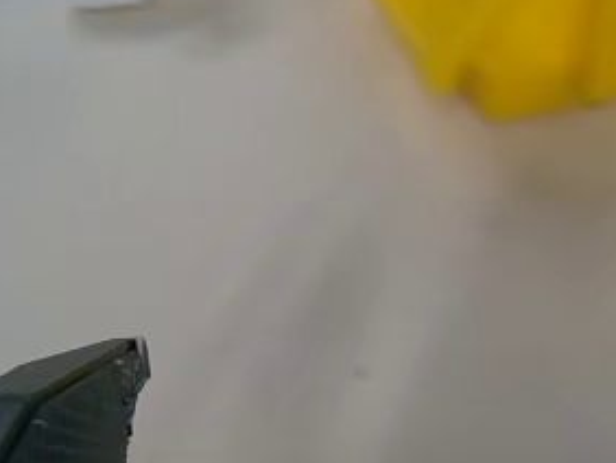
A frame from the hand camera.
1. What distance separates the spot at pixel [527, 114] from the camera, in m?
0.278
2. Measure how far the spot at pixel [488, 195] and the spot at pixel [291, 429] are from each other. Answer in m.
0.103
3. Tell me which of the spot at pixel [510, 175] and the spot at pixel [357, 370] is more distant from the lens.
spot at pixel [510, 175]
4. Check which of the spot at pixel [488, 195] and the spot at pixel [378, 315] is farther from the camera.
spot at pixel [488, 195]
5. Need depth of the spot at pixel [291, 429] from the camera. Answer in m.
0.203
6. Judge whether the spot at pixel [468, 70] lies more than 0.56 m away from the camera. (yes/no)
No.
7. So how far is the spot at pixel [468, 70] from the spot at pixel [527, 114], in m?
0.025
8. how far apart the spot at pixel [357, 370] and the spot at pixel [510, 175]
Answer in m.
0.092
